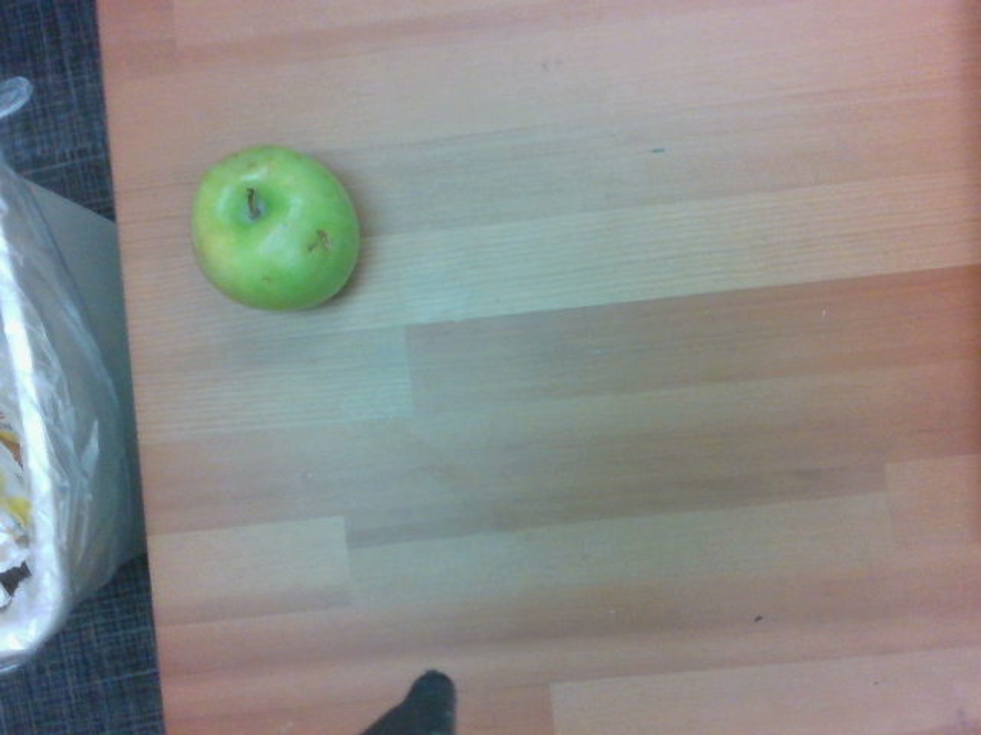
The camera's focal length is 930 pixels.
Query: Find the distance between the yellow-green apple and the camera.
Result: 36.4 cm
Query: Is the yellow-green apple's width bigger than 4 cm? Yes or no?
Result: yes
